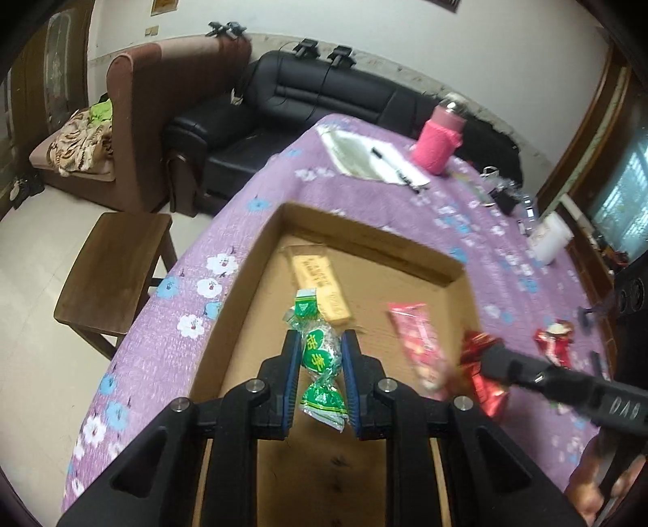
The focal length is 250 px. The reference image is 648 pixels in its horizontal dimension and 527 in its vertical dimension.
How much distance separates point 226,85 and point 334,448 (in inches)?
65.00

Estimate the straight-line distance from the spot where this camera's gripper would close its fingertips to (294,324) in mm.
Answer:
17

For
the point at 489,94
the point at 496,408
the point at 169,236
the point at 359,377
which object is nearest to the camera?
the point at 359,377

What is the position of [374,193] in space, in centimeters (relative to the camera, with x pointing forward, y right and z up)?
(33.9, 7.5, 11.4)

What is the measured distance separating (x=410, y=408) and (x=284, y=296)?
14.7 cm

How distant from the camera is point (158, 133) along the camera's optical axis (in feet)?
2.765

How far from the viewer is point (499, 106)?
1.052 metres

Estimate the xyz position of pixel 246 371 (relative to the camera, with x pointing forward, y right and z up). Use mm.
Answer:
(155, -51, -67)

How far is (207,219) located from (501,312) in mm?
1332

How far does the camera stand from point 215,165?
94.2 centimetres

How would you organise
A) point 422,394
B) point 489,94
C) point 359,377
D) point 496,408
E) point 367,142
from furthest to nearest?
point 489,94 → point 367,142 → point 422,394 → point 496,408 → point 359,377

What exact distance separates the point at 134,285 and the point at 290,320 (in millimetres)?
504

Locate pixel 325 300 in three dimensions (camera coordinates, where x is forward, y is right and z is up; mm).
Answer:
(195, 3, -22)

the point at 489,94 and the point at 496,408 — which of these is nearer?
the point at 496,408

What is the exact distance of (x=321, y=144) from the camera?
38.9cm

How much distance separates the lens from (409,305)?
0.678 ft

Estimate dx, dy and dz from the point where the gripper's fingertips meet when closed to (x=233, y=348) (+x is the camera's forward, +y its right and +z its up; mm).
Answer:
(30, -61, -18)

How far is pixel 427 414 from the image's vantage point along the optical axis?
66 millimetres

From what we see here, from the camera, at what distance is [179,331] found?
15.4 centimetres

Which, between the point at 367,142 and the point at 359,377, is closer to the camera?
the point at 359,377

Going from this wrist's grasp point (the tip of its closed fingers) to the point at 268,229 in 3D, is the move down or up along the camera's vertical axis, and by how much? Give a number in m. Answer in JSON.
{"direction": "up", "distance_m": 0.070}

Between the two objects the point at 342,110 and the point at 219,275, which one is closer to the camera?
the point at 219,275

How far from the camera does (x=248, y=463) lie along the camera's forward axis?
0.045 meters

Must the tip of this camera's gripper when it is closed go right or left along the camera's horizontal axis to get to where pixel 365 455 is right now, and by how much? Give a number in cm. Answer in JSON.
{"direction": "right", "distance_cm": 3.1}

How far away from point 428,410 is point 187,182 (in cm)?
131.2

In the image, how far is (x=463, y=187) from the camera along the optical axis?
473mm

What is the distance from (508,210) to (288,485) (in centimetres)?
67.6
